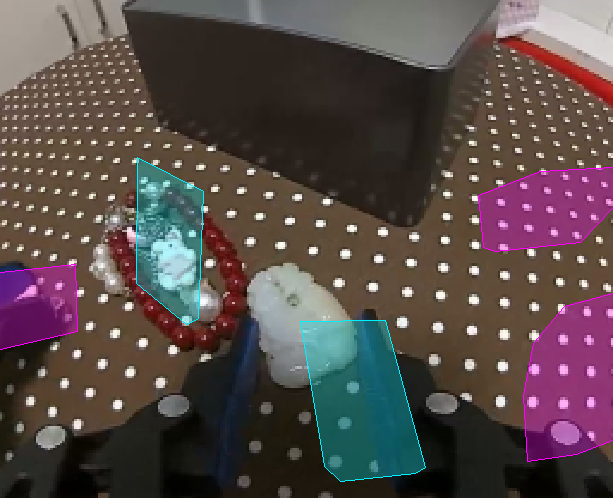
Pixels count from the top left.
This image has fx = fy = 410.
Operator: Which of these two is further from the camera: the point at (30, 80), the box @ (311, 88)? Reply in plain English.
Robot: That would be the point at (30, 80).
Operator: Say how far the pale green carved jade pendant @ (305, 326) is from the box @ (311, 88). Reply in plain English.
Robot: They're about 76 millimetres apart.
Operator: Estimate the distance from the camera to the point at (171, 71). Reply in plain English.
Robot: 159 millimetres from the camera.
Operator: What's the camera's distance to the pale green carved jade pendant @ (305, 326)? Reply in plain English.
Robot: About 125 millimetres.
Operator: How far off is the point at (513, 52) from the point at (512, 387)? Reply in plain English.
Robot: About 225 millimetres apart.
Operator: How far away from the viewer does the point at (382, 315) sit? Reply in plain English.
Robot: 135 millimetres, roughly.
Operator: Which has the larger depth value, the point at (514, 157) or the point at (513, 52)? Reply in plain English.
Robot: Looks like the point at (513, 52).
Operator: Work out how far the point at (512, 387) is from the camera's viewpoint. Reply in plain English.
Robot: 117 millimetres from the camera.
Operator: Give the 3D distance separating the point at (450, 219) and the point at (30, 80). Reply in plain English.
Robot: I'd say 317 millimetres.
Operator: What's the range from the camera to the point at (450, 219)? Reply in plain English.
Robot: Around 157 millimetres.
